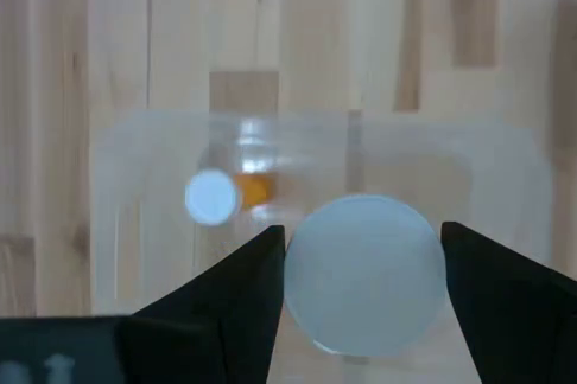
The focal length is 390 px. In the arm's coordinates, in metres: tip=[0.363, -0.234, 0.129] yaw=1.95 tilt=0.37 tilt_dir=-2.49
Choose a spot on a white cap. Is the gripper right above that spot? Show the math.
White cap: at (360, 268)
Where the gripper would land: (361, 241)
Offset right in the picture: about 0.000 m
Offset up in the picture: about -0.005 m
Picture right, in the arm's axes = (cos(yaw), sin(yaw)) = (cos(1.95), sin(1.95)) = (-0.370, 0.929)
Picture up, in the arm's axes = (-sin(yaw), cos(yaw)) = (-0.929, -0.370)
Move = offset right * picture right + offset up * picture up = 0.000 * (-0.370, 0.929) + (-0.005) * (-0.929, -0.370) = (0.005, 0.002) m
Goal = tip + move = (0.363, -0.234) + (0.005, 0.002) = (0.368, -0.232) m
Distance to move = sqrt(0.005^2 + 0.002^2) = 0.005 m
Lined up (within 0.02 m)? 0.005 < 0.02, so yes
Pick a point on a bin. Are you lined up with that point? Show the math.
Bin: at (133, 171)
Where the gripper would land: (361, 241)
Offset right in the picture: about -0.154 m
Offset up in the picture: about 0.024 m
Picture right, in the arm's axes = (cos(yaw), sin(yaw)) = (cos(1.95), sin(1.95)) = (-0.370, 0.929)
Picture up, in the arm's axes = (-sin(yaw), cos(yaw)) = (-0.929, -0.370)
Move = offset right * picture right + offset up * picture up = -0.154 * (-0.370, 0.929) + 0.024 * (-0.929, -0.370) = (0.035, -0.152) m
Goal = tip + move = (0.363, -0.234) + (0.035, -0.152) = (0.398, -0.386) m
Distance to move = sqrt(0.035^2 + (-0.152)^2) = 0.156 m
Lined up (within 0.02 m)? 0.156 >= 0.02, so no
